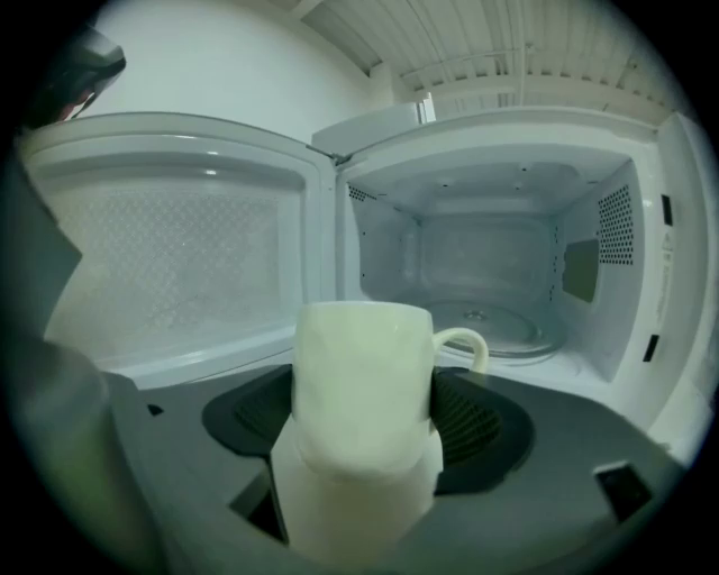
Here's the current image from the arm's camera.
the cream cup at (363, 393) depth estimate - 6.0 cm.
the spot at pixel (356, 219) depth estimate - 20.6 cm.
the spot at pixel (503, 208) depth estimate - 25.0 cm.
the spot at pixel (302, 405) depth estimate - 6.8 cm.
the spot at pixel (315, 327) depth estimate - 6.7 cm.
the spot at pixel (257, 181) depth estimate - 13.0 cm.
